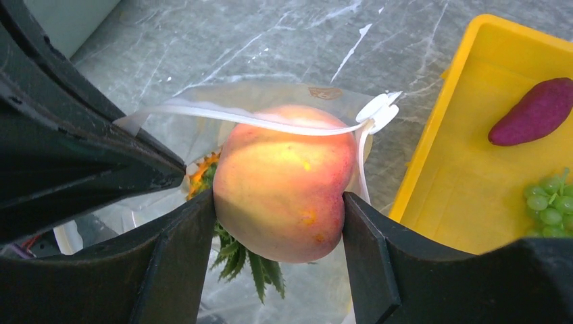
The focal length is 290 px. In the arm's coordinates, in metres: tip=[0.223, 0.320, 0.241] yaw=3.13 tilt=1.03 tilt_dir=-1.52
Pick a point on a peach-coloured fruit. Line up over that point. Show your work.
Peach-coloured fruit: at (284, 189)
Going straight down, the gripper lands at: (280, 197)
Gap right in the image ≈ 0.006 m
Gap up in the image ≈ 0.002 m
Image right, in the arm's axes = (cos(yaw), sin(yaw)) = (cos(3.13), sin(3.13)) = (-1.000, 0.012)
Image up, in the arm's axes = (-sin(yaw), cos(yaw)) = (-0.012, -1.000)
Move = gap right × image right + gap up × image up = 0.006 × (-1.000, 0.012) + 0.002 × (-0.012, -1.000) = (-0.006, -0.002) m
Goal = tip + move = (0.223, 0.320) + (-0.006, -0.002) = (0.217, 0.318) m
Distance to move = √((-0.006)² + (-0.002)²) = 0.006 m
Lined up before moving (within 0.02 m)? 0.006 < 0.02, so yes
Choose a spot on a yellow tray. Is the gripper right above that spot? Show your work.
Yellow tray: at (466, 175)
Going straight down, the gripper lands at: (280, 197)
Gap right in the image ≈ 0.198 m
Gap up in the image ≈ 0.033 m
Image right, in the arm's axes = (cos(yaw), sin(yaw)) = (cos(3.13), sin(3.13)) = (-1.000, 0.012)
Image up, in the arm's axes = (-sin(yaw), cos(yaw)) = (-0.012, -1.000)
Move = gap right × image right + gap up × image up = 0.198 × (-1.000, 0.012) + 0.033 × (-0.012, -1.000) = (-0.198, -0.031) m
Goal = tip + move = (0.223, 0.320) + (-0.198, -0.031) = (0.025, 0.289) m
Distance to move = √((-0.198)² + (-0.031)²) = 0.200 m
Lined up (within 0.02 m)? 0.200 ≥ 0.02, so no
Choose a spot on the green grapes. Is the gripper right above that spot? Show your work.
Green grapes: at (551, 202)
Going straight down, the gripper lands at: (280, 197)
Gap right in the image ≈ 0.269 m
Gap up in the image ≈ -0.001 m
Image right, in the arm's axes = (cos(yaw), sin(yaw)) = (cos(3.13), sin(3.13)) = (-1.000, 0.012)
Image up, in the arm's axes = (-sin(yaw), cos(yaw)) = (-0.012, -1.000)
Move = gap right × image right + gap up × image up = 0.269 × (-1.000, 0.012) + (-0.001) × (-0.012, -1.000) = (-0.269, 0.004) m
Goal = tip + move = (0.223, 0.320) + (-0.269, 0.004) = (-0.046, 0.324) m
Distance to move = √((-0.269)² + 0.004²) = 0.269 m
Lined up (within 0.02 m)? 0.269 ≥ 0.02, so no
